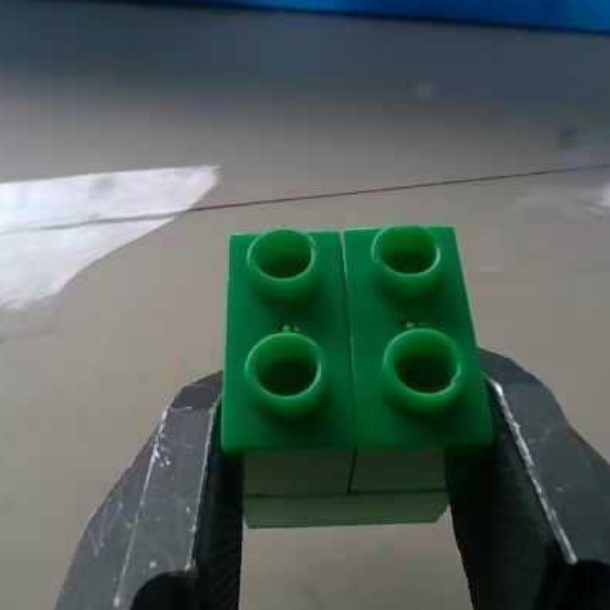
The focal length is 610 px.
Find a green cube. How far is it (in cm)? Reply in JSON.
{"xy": [289, 410], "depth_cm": 6.9}
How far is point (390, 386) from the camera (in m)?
0.070
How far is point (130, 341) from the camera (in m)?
0.144
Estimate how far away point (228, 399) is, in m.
0.072
